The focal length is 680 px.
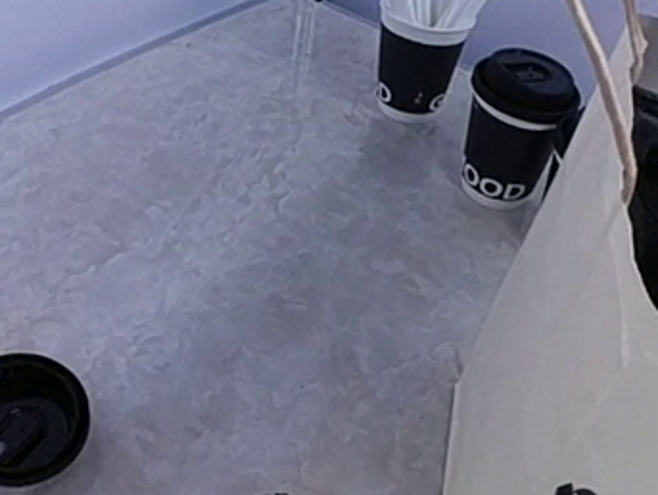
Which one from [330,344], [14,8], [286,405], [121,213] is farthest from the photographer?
[14,8]

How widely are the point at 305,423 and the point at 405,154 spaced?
0.290 m

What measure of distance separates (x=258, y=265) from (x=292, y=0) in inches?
17.66

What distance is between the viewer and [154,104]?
625 millimetres

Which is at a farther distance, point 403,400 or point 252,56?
point 252,56

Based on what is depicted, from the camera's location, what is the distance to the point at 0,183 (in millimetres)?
526

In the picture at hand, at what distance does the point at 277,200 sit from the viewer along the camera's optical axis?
21.52 inches

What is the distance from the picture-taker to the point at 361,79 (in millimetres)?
692

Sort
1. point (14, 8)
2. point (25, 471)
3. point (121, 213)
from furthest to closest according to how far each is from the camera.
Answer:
1. point (14, 8)
2. point (121, 213)
3. point (25, 471)

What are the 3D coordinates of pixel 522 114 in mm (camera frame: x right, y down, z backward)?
(144, -99, -485)

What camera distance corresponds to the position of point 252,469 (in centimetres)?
38.1

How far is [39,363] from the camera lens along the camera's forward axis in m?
0.392

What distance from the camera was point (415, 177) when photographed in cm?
58.6

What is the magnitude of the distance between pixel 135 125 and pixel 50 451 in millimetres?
325

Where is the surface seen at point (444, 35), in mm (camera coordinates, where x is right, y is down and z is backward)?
(100, -186, -570)

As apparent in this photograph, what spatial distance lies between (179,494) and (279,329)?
0.445 ft

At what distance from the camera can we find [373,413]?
16.35 inches

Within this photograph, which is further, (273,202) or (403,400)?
(273,202)

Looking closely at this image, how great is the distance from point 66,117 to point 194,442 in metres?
0.353

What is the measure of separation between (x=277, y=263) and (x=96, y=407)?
171 millimetres

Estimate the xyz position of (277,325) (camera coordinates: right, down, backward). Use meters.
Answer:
(-0.035, 0.053, -0.459)

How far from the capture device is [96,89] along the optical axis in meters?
0.636

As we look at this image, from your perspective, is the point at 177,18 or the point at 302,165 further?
the point at 177,18
